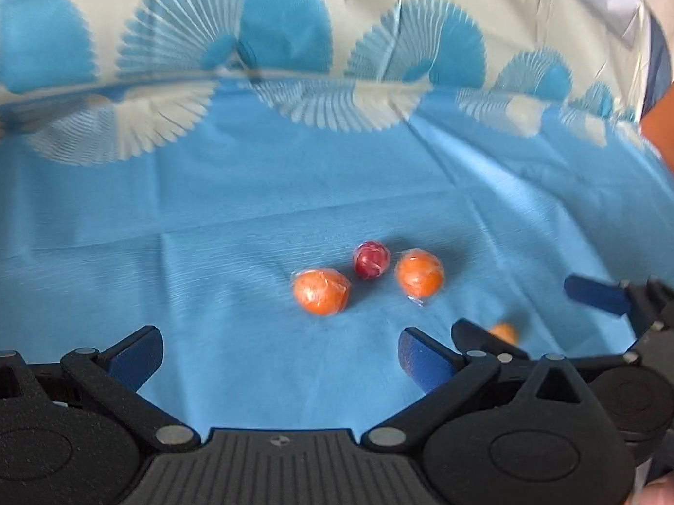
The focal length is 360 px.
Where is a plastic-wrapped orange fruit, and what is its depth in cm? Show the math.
Position in the image: (321, 291)
Endpoints: (293, 292), (349, 292)
Size in pixels = 349 − 293 = 56 px
Physical size ≈ 4.0 cm
Distance = focal length × physical size / size in pixels = 360 × 4.0 / 56 = 25.7 cm
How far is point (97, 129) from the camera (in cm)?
36.8
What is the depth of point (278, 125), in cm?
40.0
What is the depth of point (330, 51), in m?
0.430
